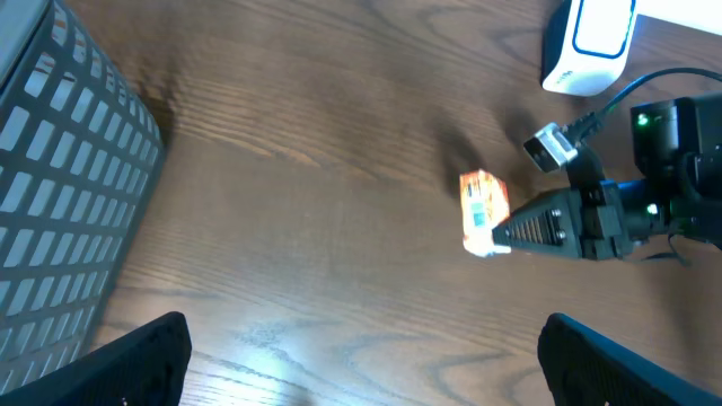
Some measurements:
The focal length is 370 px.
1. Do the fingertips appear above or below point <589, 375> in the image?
above
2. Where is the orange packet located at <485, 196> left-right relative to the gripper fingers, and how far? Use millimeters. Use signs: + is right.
119
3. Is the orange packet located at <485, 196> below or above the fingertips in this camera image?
above
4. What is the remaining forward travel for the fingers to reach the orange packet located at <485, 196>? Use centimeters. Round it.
25
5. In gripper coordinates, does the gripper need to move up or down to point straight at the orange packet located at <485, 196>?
down
